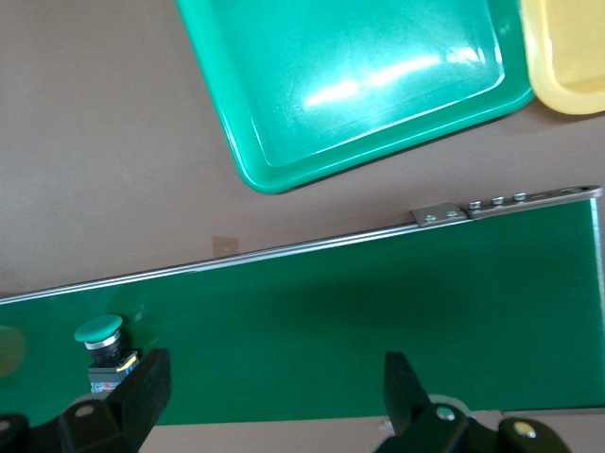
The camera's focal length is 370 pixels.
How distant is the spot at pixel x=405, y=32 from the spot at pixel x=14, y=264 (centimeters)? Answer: 51.2 centimeters
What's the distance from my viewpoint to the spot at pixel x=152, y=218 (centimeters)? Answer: 38.9 centimeters
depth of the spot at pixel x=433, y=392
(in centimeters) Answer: 28.2 centimeters
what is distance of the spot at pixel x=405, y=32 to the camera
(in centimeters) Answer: 29.4 centimeters
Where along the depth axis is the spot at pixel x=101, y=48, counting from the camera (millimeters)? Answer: 360 millimeters
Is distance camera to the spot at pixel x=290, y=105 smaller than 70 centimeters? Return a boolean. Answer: true
